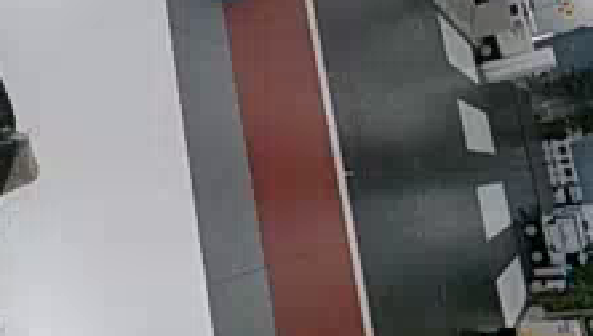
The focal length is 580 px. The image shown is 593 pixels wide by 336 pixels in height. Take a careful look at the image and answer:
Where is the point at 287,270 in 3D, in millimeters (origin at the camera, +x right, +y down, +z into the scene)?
(-46, 402, 2326)

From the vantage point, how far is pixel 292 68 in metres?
2.735

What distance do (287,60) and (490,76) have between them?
6.713 meters

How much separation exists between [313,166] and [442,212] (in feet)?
7.675

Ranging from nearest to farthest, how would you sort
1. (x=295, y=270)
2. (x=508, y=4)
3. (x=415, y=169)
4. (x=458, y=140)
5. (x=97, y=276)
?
(x=97, y=276) < (x=295, y=270) < (x=415, y=169) < (x=458, y=140) < (x=508, y=4)

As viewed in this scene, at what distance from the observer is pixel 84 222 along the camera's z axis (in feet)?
1.005

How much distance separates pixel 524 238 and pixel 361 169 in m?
6.125

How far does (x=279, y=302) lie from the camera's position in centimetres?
223.6

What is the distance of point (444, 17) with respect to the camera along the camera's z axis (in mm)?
6733

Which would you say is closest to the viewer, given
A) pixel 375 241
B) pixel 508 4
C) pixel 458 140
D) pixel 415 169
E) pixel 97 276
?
pixel 97 276

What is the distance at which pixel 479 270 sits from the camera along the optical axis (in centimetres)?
556.7

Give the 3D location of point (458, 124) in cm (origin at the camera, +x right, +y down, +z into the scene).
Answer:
(160.5, -45.7, 617.0)

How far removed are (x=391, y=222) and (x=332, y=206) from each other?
2.863ft

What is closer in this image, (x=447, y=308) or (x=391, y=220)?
(x=391, y=220)

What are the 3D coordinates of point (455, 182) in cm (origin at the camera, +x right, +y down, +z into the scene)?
(138.1, 12.2, 543.7)

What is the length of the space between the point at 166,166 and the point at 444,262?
14.344 ft

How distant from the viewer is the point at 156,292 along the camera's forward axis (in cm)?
34.9

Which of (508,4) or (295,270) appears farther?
(508,4)

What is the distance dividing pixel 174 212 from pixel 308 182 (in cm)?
229.5

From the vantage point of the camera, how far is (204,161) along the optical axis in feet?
6.251

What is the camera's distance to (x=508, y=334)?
495.5 centimetres

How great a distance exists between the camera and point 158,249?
35.7 centimetres
